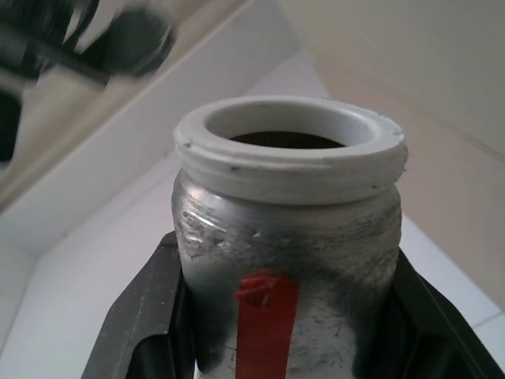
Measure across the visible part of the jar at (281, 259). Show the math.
Actual size ~ 4.1 cm
Edges: (179, 255), (396, 264)
Apparent size = sqrt((396 - 179)**2 + (264 - 255)**2) = 217 px
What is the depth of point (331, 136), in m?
0.069
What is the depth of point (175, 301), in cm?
6.5
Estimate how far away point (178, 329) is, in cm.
6.2
